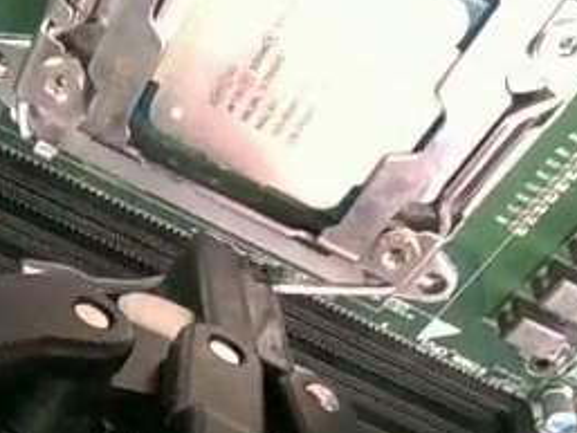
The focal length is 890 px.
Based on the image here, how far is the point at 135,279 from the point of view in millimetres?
182

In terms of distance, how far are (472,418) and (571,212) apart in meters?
0.053

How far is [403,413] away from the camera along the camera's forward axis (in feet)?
0.659

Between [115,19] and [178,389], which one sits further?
[115,19]

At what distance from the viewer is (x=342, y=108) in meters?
0.158

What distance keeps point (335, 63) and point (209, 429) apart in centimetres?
7.8

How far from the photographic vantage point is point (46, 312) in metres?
0.102

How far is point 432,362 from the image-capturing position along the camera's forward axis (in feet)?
0.643

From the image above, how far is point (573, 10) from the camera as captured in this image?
15.2 cm

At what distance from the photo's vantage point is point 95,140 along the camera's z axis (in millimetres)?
165

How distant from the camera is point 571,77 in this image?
158 mm

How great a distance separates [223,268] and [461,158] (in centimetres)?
4.8

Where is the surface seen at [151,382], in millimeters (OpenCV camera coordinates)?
(-17, 21, 110)

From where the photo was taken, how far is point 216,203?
0.172 meters

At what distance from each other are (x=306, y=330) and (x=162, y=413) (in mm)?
86

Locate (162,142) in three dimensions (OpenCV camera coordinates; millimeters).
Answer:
(-23, -13, 164)

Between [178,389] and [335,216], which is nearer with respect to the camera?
[178,389]

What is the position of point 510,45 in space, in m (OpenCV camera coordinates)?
(0.035, -0.027, 0.153)

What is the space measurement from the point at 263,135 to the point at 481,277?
0.184 feet

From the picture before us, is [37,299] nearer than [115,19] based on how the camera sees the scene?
Yes
